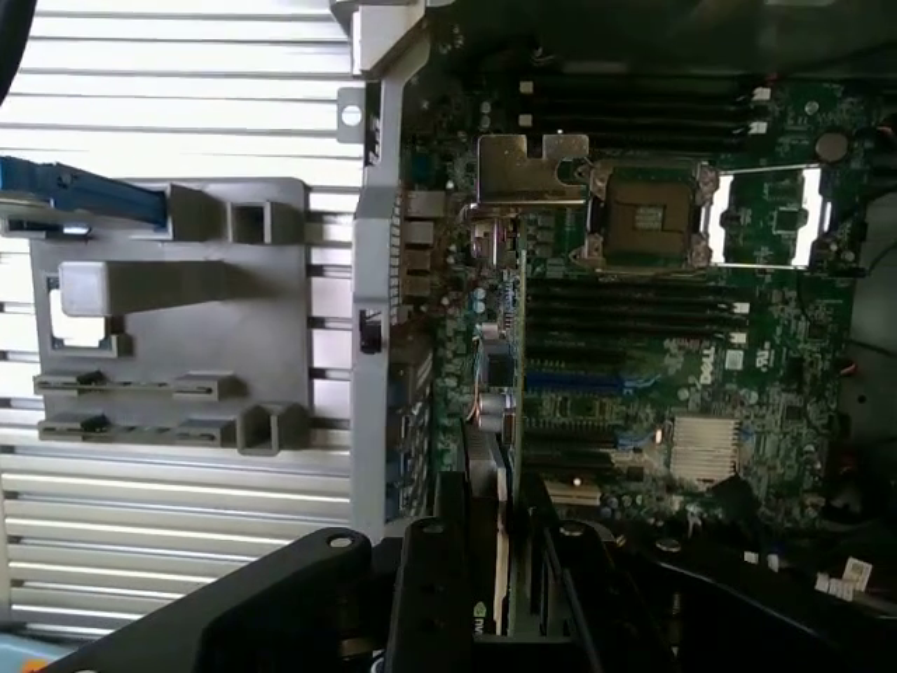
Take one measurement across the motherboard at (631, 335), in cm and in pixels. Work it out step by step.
Physical size ≈ 30.1 cm
Endpoints: (623, 517), (643, 82)
Size in the image = √((643 - 623)² + (517 - 82)²) = 435 px
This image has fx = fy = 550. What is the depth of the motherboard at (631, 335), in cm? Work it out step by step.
Depth = focal length × physical size / size in the image = 550 × 30.1 / 435 = 38.1 cm
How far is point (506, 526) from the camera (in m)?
0.140
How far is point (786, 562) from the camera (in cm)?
36.6
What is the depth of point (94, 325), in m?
0.413
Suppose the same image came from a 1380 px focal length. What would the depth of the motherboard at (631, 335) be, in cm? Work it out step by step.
Depth = focal length × physical size / size in the image = 1380 × 30.1 / 435 = 95.5 cm
